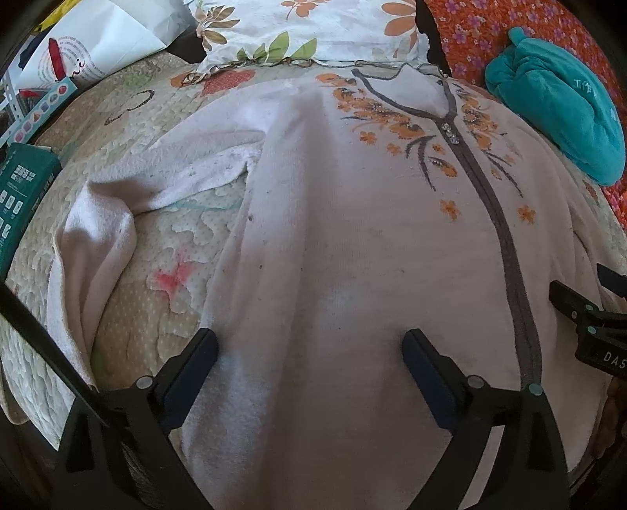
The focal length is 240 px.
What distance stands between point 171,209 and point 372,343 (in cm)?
17.1

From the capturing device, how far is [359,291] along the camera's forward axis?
12.1 cm

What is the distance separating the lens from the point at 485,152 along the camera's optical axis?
0.553 ft

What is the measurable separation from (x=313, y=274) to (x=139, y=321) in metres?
0.11

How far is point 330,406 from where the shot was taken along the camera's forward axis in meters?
0.10

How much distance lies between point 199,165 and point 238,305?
0.12 metres

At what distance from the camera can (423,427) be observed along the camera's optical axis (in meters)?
0.09

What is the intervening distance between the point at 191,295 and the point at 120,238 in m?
0.08

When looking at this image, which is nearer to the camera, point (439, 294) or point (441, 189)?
point (439, 294)

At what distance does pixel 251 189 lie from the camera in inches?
6.12

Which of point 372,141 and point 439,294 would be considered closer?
point 439,294

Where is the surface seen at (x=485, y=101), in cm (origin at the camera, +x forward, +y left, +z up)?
(22.9, -26.7, 24.6)

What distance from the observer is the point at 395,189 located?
151 millimetres

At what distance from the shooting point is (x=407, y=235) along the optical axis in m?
0.14

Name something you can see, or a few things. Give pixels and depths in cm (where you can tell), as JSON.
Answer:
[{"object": "white bag", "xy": [98, 43]}, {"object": "pale pink zip-front garment", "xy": [353, 243], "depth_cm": 13.4}, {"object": "green box", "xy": [20, 195]}, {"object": "floral pillow", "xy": [314, 27]}]

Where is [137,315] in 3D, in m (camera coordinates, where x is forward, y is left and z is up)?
(0.116, 0.105, -0.032)

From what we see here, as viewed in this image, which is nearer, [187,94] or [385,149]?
[385,149]

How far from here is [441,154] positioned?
16.8 cm
